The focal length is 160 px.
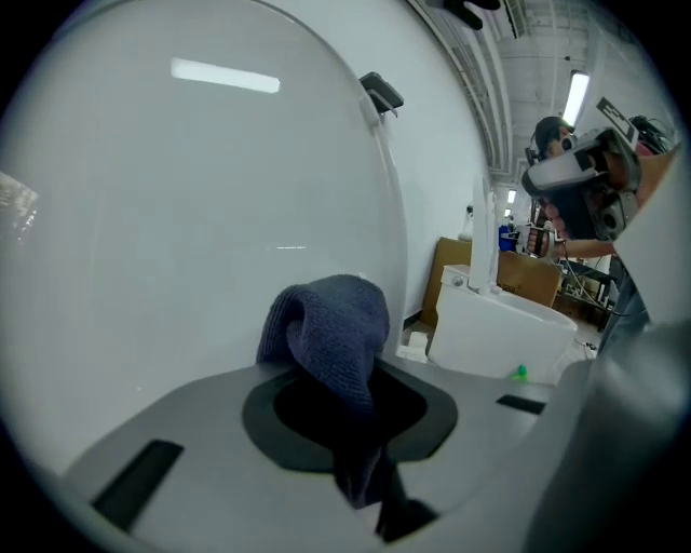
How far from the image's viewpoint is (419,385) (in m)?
0.062

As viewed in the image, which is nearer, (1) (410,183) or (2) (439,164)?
(1) (410,183)

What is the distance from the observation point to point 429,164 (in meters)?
0.755

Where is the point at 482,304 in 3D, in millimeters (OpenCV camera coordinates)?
(561, 123, 550)

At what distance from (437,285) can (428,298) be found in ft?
0.401

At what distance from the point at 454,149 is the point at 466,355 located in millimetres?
1446

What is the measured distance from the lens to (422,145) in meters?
0.675

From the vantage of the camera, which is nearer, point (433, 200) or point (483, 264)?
point (483, 264)

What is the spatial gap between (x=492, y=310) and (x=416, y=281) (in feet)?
1.612

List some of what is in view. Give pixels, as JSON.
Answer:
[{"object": "toilet lid", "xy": [225, 77]}]

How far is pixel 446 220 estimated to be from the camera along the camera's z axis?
3.602 ft

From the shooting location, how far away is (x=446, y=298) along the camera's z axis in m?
0.683

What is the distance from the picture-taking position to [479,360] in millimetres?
559

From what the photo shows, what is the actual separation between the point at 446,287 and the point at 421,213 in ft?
1.385

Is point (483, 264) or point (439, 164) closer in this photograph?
point (483, 264)

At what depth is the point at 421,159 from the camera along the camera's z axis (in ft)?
2.287

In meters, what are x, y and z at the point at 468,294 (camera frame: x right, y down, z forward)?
(0.520, 0.086, 0.596)

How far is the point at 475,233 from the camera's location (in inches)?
21.75
